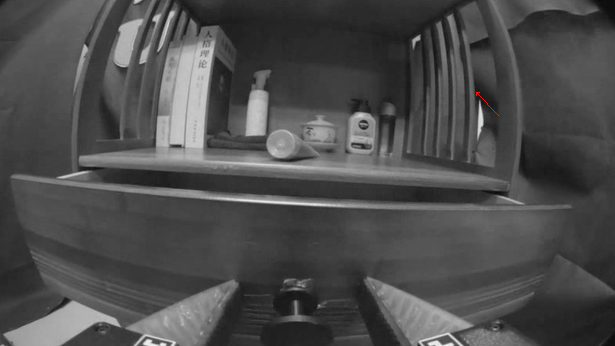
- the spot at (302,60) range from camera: 54.3 centimetres
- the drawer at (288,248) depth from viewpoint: 13.3 centimetres
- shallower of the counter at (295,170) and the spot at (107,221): the spot at (107,221)
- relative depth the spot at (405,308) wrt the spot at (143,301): -3.1 centimetres
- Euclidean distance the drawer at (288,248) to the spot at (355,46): 59.8 centimetres
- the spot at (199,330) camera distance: 8.2 centimetres
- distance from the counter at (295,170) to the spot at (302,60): 44.0 centimetres
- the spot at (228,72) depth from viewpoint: 49.5 centimetres
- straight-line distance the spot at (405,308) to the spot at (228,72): 56.3 centimetres
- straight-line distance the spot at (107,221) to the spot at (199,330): 10.3 centimetres
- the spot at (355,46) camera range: 54.5 centimetres
